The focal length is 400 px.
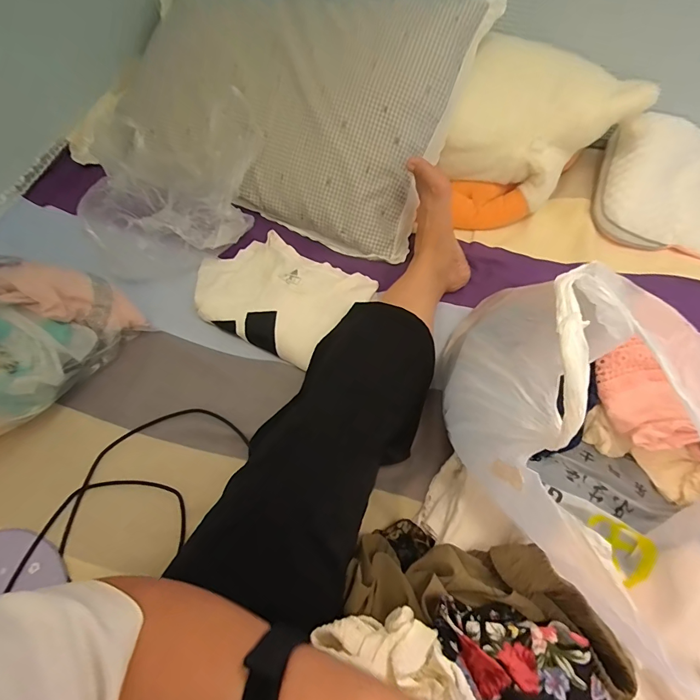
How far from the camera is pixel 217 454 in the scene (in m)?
0.55

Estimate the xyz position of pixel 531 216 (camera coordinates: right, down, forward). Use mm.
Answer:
(342, -251, 750)

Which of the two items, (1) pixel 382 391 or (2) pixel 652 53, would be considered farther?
(2) pixel 652 53

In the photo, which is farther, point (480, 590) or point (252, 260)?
point (252, 260)

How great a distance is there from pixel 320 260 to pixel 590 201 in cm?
52.1

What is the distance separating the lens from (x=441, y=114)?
0.65m

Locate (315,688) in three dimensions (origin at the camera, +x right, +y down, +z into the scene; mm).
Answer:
(-20, 192, 226)

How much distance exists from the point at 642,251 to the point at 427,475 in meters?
0.57

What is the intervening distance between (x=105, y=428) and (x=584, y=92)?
3.014 ft

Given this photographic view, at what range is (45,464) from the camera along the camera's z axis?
1.897 ft

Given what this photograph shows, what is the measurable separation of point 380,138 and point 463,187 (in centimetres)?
19.0

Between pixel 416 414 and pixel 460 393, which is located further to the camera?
pixel 416 414

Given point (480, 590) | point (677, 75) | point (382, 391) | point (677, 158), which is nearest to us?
point (480, 590)

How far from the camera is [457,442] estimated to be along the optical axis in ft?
1.37

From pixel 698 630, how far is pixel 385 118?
0.72 m

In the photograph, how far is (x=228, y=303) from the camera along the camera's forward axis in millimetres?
615

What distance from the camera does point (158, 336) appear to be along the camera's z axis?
0.61 m

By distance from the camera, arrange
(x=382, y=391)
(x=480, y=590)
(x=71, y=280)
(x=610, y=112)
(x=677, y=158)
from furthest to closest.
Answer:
(x=677, y=158)
(x=610, y=112)
(x=71, y=280)
(x=382, y=391)
(x=480, y=590)

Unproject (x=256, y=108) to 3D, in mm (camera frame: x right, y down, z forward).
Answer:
(-155, -400, 659)

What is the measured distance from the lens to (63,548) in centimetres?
47.8

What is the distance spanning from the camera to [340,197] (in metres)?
0.68

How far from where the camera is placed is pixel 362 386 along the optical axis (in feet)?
1.57

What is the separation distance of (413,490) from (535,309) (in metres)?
0.29
